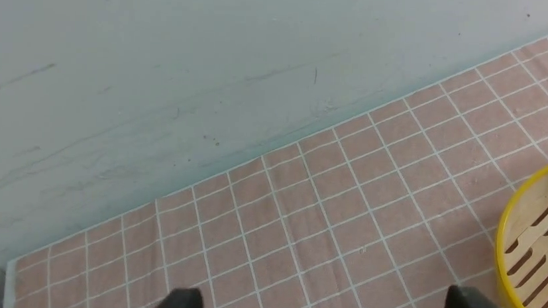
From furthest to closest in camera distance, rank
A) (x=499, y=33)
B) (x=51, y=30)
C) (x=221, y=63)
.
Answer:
(x=499, y=33) > (x=221, y=63) > (x=51, y=30)

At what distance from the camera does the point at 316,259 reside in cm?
63.8

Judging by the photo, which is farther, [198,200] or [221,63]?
[198,200]

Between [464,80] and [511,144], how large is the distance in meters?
0.121

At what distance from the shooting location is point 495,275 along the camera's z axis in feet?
1.842

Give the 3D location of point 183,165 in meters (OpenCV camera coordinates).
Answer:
(-0.113, 0.014, 0.756)

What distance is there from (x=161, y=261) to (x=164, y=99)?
0.619 feet

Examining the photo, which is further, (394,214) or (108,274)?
(108,274)

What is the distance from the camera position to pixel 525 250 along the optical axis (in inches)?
21.32

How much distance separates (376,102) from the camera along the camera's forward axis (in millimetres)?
757

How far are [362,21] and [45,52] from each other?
33.5 centimetres

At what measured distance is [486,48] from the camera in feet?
2.420

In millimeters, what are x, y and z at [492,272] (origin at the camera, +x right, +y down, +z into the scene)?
(209, 114, 564)

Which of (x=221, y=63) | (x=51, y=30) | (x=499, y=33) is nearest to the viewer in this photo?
(x=51, y=30)

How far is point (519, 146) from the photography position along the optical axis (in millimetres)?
650

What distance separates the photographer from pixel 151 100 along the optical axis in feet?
2.239

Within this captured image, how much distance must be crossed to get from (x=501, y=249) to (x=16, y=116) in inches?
20.19

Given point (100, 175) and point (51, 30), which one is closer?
point (51, 30)

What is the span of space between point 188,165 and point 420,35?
1.066 ft

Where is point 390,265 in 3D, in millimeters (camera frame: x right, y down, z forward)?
(119, 114, 605)

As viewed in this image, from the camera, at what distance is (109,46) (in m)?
0.625

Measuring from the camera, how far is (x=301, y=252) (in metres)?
0.650

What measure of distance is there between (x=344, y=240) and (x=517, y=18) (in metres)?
0.345
